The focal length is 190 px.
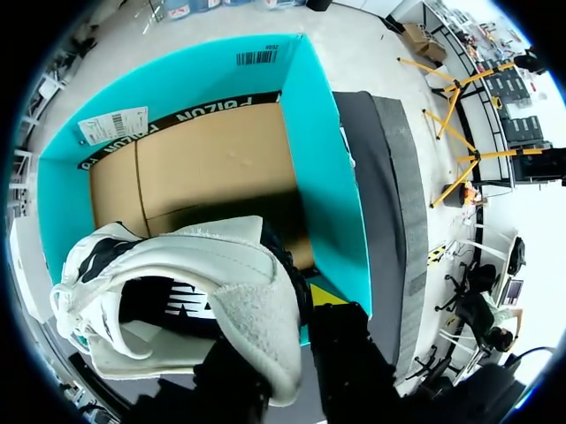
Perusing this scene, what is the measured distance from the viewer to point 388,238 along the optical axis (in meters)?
0.325

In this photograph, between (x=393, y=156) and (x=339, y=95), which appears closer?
(x=339, y=95)

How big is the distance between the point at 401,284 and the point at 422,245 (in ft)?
0.344

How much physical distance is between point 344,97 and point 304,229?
25.5 centimetres

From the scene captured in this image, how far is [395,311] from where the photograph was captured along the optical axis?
0.351 meters

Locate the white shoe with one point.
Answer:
[195, 283]

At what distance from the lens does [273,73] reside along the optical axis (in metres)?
0.173

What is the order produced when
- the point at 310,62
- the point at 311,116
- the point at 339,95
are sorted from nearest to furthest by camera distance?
the point at 310,62, the point at 311,116, the point at 339,95

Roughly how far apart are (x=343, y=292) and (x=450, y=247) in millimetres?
2006

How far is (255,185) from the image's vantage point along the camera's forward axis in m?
0.261

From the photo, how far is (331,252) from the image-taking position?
0.676 ft

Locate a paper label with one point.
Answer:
(116, 126)

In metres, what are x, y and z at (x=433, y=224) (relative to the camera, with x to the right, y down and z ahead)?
(1.244, 0.066, 1.338)

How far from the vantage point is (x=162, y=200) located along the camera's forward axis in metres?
0.231

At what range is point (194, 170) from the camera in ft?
0.784

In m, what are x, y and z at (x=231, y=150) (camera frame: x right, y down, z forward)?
(-0.094, -0.098, 0.249)

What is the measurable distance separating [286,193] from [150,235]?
23.0 centimetres

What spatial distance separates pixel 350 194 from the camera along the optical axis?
0.137 meters

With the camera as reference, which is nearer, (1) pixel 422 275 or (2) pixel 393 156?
(2) pixel 393 156
